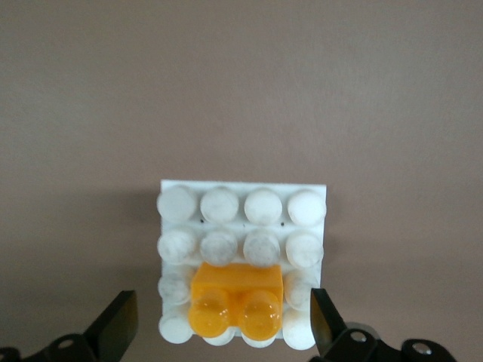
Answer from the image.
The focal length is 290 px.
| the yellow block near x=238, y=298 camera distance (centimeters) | 18.3 |
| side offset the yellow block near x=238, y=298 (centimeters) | right by 0.7 |
